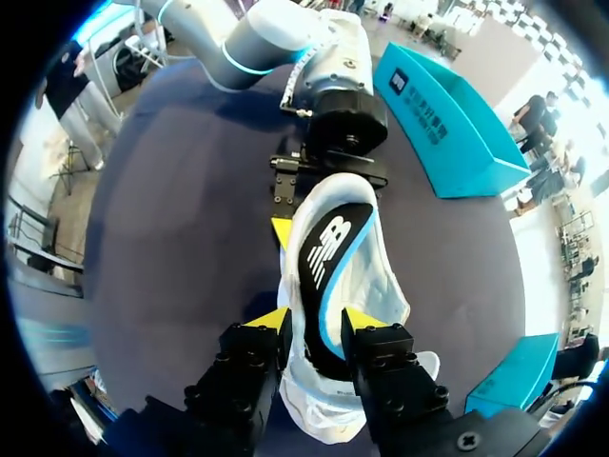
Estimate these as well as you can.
Looking at this photo, what's the depth of the surface at <187, 223>?
roughly 0.22 metres
does the surface at <334, 241> sit further than 0.3 metres away from the lens
(yes/no)
no
Estimate depth: the surface at <188, 228>.
roughly 0.22 metres
Work out which of the surface at <186, 371> and the surface at <179, 127> is closer to the camera.
the surface at <186, 371>
depth from camera for the surface at <443, 250>
roughly 0.28 metres
How far is the surface at <340, 117> from me, looking through this camera?
roughly 0.14 metres
